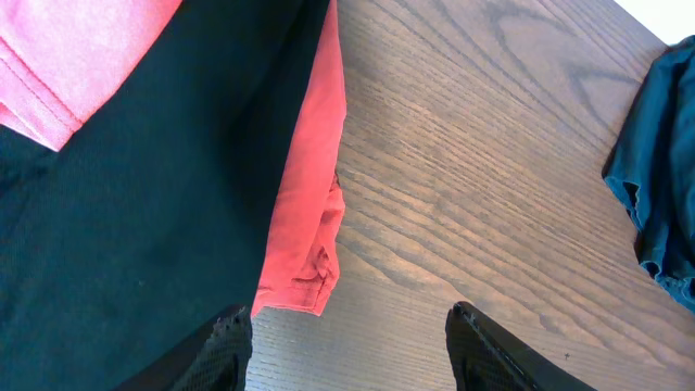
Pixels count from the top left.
(1) Left or right of the gripper: the black cloth at (136,211)?
Solution: left
(2) what's the forward distance to the black cloth at (136,211) from the fingertips along the tool axis
Solution: 9.6 cm
